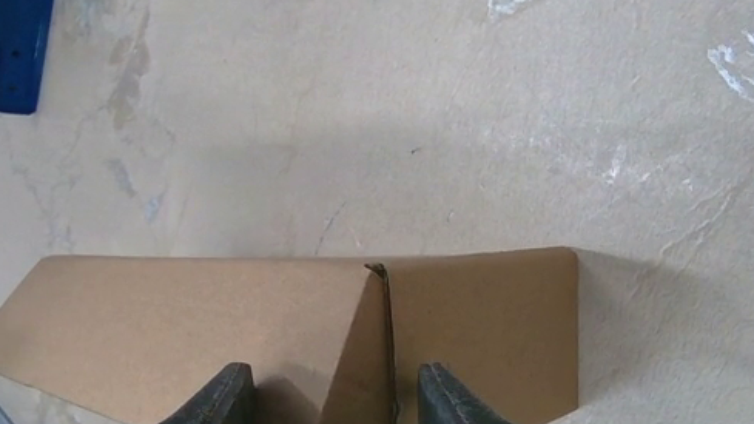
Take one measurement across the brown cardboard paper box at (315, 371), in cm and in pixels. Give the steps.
Actual size: about 18.8 cm
Endpoints: (7, 376), (576, 367)
Size in the image = sqrt((576 - 7)^2 + (376 - 367)^2) = 569 px
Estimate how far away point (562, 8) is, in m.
0.20
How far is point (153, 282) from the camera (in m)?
0.20
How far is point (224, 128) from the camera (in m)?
0.33
